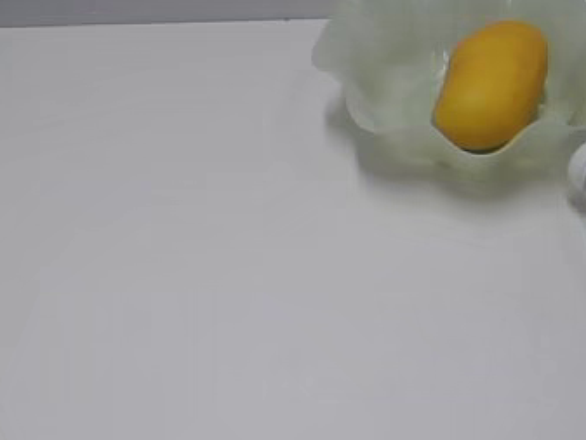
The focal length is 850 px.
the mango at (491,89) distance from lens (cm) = 54.0
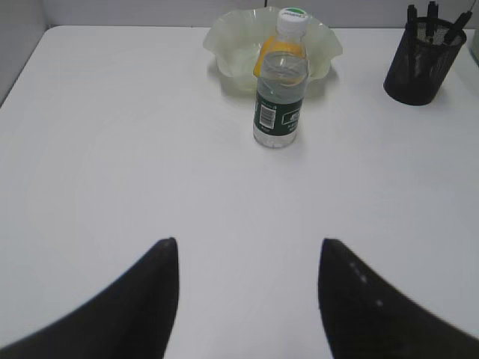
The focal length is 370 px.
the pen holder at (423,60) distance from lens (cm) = 51.0
